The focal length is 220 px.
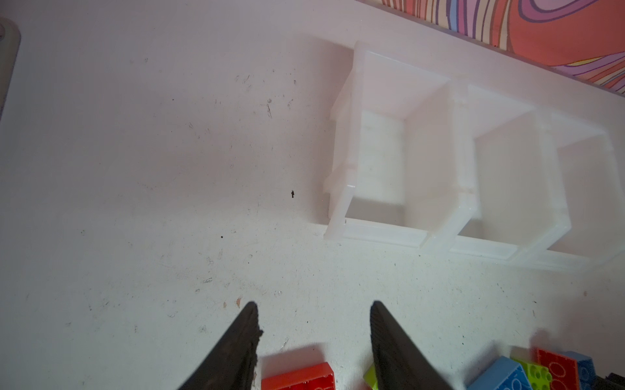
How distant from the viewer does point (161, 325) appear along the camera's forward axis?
193mm

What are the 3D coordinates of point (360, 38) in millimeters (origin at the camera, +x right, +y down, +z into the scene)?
(68, -212, 326)

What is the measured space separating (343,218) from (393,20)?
0.33 meters

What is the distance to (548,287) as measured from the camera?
0.31 meters

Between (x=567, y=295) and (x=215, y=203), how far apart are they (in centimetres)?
49.0

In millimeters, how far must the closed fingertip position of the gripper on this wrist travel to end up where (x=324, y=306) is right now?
150

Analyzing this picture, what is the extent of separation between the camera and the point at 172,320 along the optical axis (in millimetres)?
196

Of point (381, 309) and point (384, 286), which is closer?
point (381, 309)

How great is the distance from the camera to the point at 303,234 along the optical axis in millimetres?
241

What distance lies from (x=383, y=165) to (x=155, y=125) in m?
0.26

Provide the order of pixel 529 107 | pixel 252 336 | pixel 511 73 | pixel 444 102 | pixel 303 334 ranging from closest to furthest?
pixel 252 336, pixel 303 334, pixel 444 102, pixel 529 107, pixel 511 73

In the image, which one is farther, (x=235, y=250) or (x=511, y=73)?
(x=511, y=73)

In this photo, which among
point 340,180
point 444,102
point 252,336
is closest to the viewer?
point 252,336

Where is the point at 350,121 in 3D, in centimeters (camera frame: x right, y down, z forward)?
(3.2, -5.8, 19.6)

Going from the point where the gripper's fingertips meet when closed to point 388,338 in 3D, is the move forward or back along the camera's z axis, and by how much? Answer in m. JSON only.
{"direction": "back", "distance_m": 0.022}

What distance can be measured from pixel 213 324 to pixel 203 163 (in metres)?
0.15

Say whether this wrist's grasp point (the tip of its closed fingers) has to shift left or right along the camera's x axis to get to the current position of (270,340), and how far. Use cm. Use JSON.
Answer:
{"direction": "left", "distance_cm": 4.1}

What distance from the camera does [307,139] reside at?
10.50 inches

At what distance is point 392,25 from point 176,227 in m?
0.40

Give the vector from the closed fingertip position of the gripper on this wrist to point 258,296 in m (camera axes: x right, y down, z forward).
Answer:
(-0.054, 0.047, 0.123)

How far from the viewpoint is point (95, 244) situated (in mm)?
194

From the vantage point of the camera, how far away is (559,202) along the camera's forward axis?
0.24m

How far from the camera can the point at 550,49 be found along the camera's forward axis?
432 mm

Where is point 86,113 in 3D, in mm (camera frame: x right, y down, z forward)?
(-225, -72, 215)

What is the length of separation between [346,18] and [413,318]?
1.284 feet

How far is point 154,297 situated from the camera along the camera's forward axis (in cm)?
19.6

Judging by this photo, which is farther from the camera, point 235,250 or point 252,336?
point 235,250
